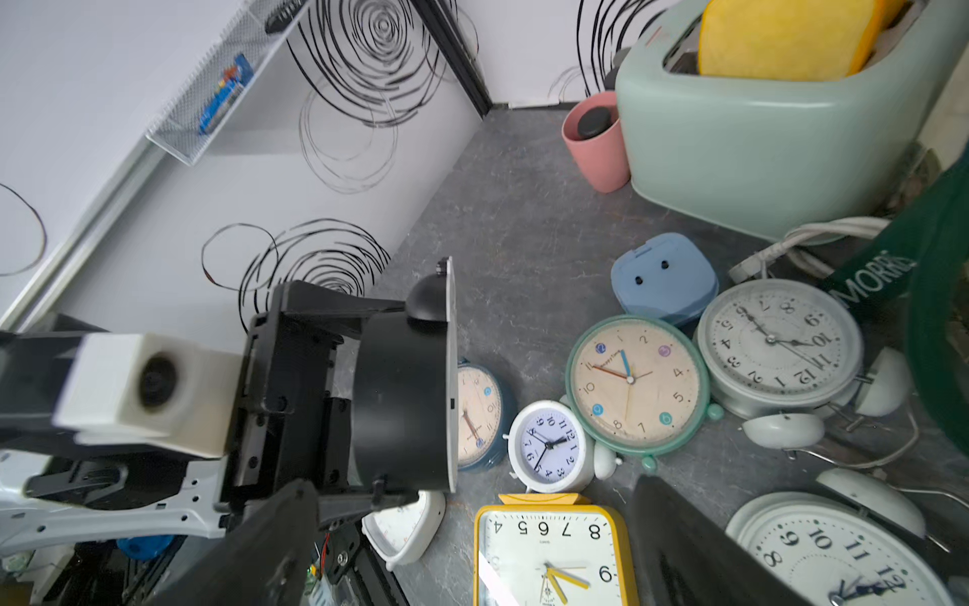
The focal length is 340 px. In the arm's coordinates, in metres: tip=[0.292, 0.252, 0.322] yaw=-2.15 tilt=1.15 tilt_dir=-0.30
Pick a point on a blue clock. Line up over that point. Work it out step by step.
Blue clock: at (486, 402)
Where the gripper would land: (652, 538)
Error right in the image ≈ -0.152 m
Error up in the image ≈ 0.134 m
Image right, in the arm's axes = (cos(yaw), sin(yaw)) = (cos(-2.15), sin(-2.15)) = (-0.547, -0.837)
Image up, in the arm's axes = (-sin(yaw), cos(yaw)) = (0.837, -0.547)
Move = error right × image right + error up × image up = -0.152 × (-0.547, -0.837) + 0.134 × (0.837, -0.547) = (0.195, 0.054) m
New position = tip + move = (0.292, 0.252) + (0.195, 0.054) = (0.487, 0.306) m
Distance to move = √(0.195² + 0.054²) = 0.202 m
Lined up before the move (within 0.02 m)? 0.202 ≥ 0.02, so no
